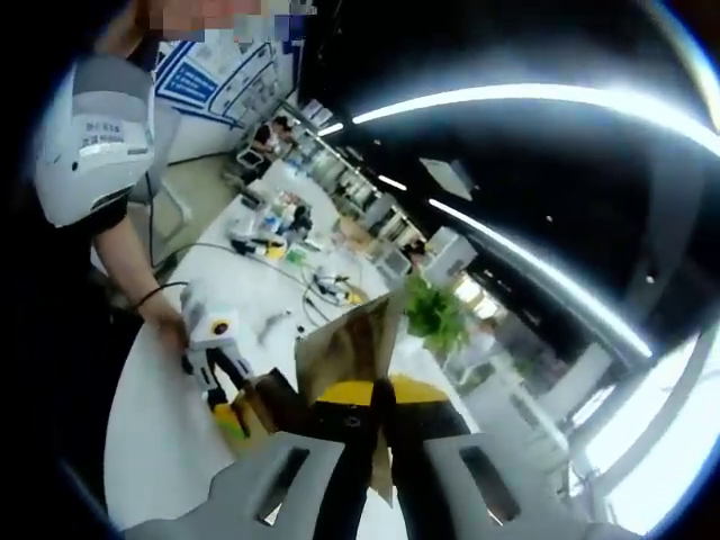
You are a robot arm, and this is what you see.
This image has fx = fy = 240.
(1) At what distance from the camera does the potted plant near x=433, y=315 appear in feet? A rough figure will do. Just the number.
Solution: 3
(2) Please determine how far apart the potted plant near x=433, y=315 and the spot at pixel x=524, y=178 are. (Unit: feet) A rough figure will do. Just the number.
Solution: 9
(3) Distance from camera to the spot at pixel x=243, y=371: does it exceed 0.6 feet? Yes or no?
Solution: Yes.
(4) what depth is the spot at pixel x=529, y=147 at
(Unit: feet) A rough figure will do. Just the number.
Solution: 7
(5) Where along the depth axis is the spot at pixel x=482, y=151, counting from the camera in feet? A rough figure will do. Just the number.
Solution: 9
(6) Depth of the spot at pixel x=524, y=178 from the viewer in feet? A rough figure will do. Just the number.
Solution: 8
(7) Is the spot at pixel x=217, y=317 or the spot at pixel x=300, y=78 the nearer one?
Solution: spot at pixel x=217, y=317
